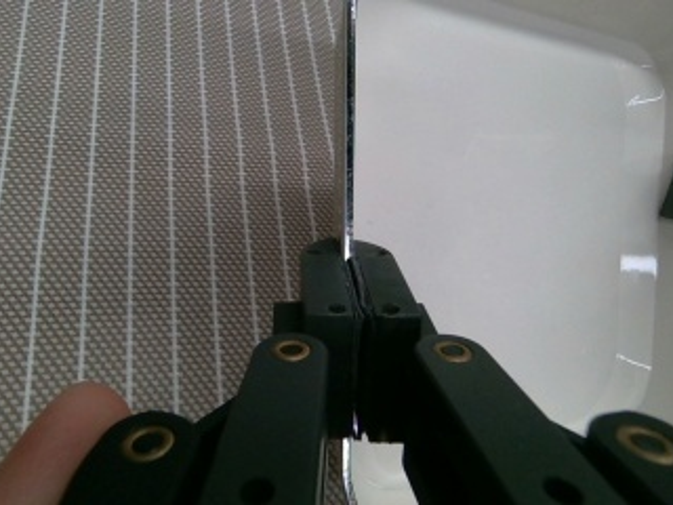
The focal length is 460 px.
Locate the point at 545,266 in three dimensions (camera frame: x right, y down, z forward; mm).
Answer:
(70, 5, 159)

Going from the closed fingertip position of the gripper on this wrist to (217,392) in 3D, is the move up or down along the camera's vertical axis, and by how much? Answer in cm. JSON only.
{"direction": "down", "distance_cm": 3.4}

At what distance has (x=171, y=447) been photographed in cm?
5.3

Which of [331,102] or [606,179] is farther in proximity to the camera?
[331,102]

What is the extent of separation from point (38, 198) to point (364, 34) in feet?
0.360

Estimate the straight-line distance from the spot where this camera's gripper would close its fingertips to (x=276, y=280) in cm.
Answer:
4.7

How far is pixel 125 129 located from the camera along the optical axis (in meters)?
0.155

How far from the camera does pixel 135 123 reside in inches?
6.22

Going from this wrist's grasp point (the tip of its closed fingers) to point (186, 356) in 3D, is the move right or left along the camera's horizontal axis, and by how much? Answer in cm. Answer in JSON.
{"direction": "left", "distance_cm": 4.6}

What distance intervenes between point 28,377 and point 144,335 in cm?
3.1

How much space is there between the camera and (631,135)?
0.562ft

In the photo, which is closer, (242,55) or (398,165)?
(398,165)

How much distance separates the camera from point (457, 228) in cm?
14.0

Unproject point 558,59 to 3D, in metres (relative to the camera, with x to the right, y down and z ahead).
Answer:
(0.078, -0.068, 0.166)

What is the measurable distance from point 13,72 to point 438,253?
15.4 centimetres

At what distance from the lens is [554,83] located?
0.164 metres

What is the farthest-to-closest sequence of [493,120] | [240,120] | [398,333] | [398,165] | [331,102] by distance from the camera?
1. [331,102]
2. [240,120]
3. [493,120]
4. [398,165]
5. [398,333]

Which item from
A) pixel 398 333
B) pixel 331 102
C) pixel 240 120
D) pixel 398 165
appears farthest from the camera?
pixel 331 102

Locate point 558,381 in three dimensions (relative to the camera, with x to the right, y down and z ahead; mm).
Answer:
(72, 43, 155)

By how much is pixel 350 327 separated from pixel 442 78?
98 millimetres

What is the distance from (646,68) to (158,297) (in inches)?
7.33

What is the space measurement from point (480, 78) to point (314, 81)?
0.078 meters

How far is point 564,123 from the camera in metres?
0.163

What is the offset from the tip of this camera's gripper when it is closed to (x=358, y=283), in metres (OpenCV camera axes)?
(0.003, -0.002, -0.026)

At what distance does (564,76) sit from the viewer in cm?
16.6

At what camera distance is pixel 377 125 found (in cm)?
12.9

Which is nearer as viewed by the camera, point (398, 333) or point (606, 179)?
point (398, 333)
